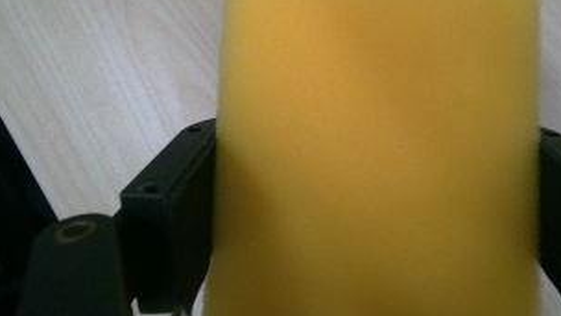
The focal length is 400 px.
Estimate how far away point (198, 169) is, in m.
0.076
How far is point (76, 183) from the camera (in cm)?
15.9
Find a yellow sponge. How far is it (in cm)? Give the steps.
Location: (379, 141)
Edge pixels: (218, 132), (537, 132)
Size in pixels = 537 - 218 = 319 px
True size: about 6.7 cm
Distance from the camera = focal length * true size / size in pixels = 400 * 6.7 / 319 = 8.4 cm
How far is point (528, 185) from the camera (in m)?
0.082
